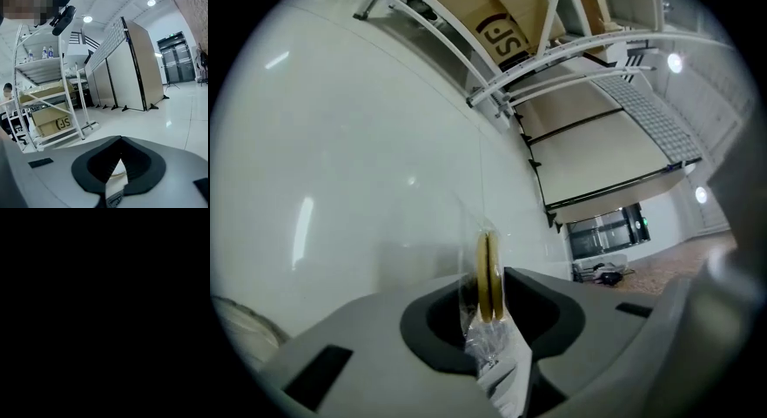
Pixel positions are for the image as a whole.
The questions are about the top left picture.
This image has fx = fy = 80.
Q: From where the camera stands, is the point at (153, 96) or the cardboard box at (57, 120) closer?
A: The cardboard box at (57, 120) is closest.
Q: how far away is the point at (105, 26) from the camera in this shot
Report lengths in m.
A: Its depth is about 4.55 meters.
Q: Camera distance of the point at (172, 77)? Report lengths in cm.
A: Approximately 369 centimeters.
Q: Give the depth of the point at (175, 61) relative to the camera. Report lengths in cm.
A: The depth is 316 centimeters.
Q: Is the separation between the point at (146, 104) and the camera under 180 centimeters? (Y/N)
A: Y
